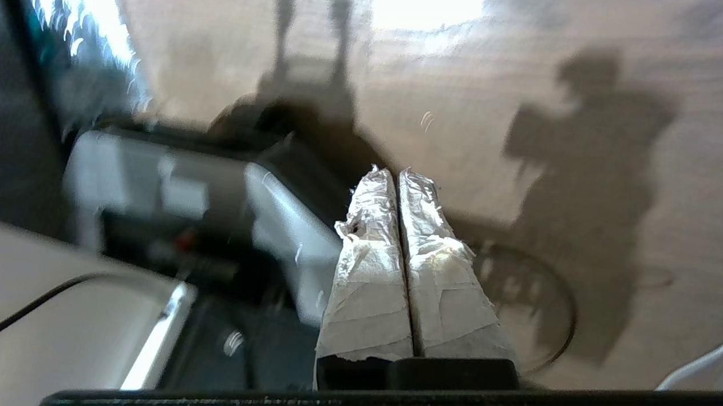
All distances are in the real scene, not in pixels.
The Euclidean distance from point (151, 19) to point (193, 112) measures 16 centimeters.
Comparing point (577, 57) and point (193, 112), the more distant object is point (193, 112).
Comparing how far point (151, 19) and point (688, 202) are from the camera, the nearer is point (688, 202).
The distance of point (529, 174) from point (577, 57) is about 16 centimeters.
